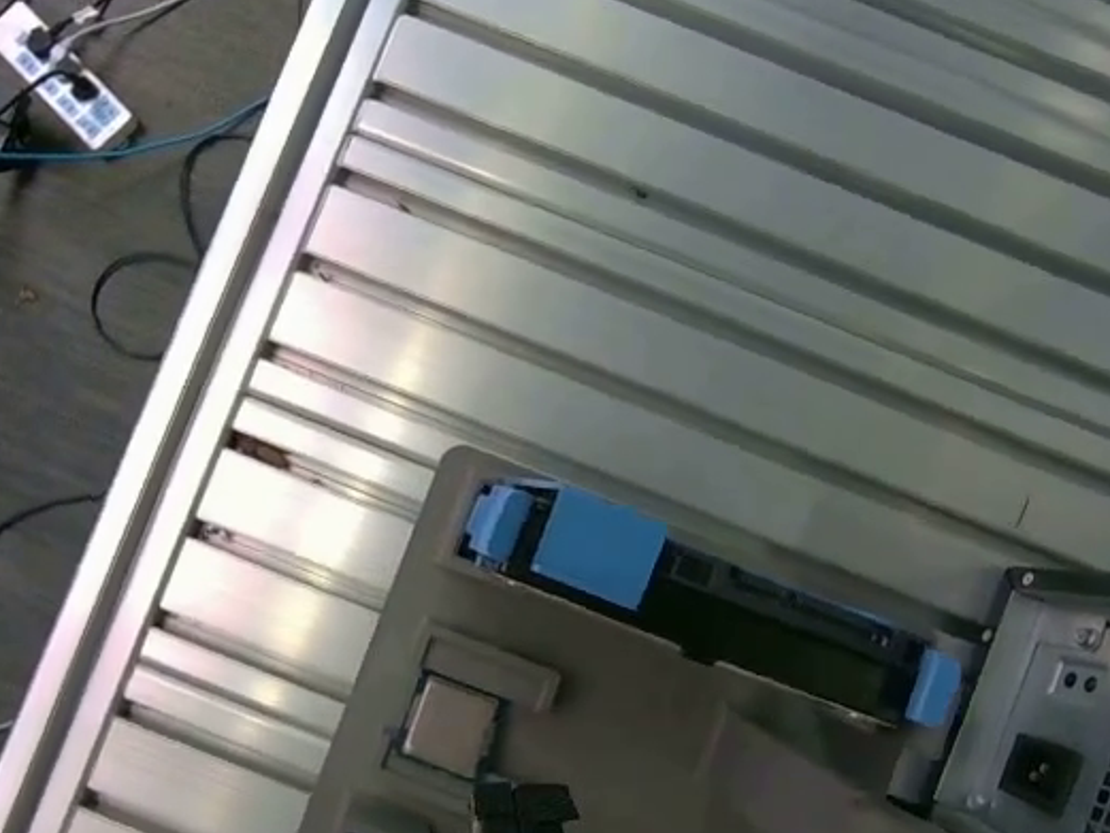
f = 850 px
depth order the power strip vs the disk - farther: power strip
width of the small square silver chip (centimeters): 3
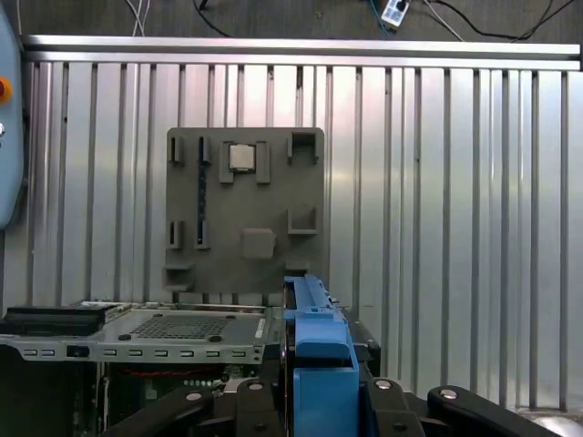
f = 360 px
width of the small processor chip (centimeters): 3
